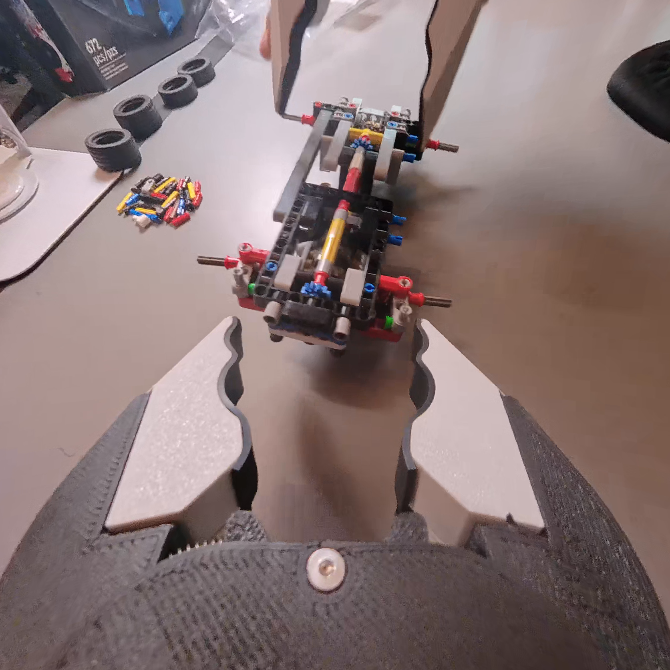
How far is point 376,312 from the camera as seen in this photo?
14.9 cm

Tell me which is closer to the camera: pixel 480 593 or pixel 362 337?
pixel 480 593

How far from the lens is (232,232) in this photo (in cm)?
26.4

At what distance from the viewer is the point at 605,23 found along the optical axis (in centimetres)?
35.0

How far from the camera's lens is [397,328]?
0.152m

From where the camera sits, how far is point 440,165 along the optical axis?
0.894 feet

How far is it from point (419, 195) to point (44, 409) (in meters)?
0.302

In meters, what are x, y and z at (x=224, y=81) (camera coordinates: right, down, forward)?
(-0.134, -0.304, 0.401)

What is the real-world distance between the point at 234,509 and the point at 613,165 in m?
0.330

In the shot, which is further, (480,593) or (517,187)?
(517,187)

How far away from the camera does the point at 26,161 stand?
351 mm

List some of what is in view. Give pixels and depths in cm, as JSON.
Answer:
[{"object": "grey table", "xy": [547, 339], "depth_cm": 18.5}]

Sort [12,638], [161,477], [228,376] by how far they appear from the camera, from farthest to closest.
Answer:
[228,376], [161,477], [12,638]

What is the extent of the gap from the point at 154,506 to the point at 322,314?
0.096 metres

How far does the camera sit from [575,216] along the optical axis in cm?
22.8

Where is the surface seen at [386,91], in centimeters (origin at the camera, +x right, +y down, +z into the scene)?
(5.2, -24.6, 34.1)

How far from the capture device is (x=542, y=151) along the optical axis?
265 mm

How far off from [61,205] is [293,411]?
1.039 ft
